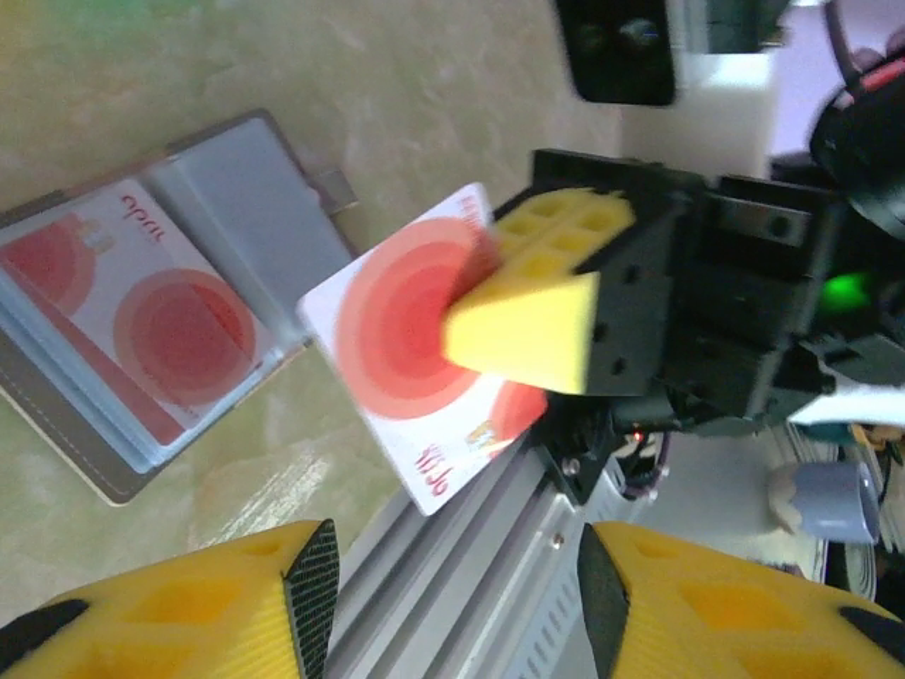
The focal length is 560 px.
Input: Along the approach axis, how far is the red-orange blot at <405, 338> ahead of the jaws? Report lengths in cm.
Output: 5.4
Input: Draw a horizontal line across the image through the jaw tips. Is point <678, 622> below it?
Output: yes
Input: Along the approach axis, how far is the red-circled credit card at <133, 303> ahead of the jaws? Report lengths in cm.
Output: 11.4
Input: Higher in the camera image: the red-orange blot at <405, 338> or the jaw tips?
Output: the red-orange blot at <405, 338>
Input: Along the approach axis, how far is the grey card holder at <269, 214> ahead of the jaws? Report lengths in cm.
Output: 17.9
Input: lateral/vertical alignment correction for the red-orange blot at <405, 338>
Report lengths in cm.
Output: left 1.4, up 0.4
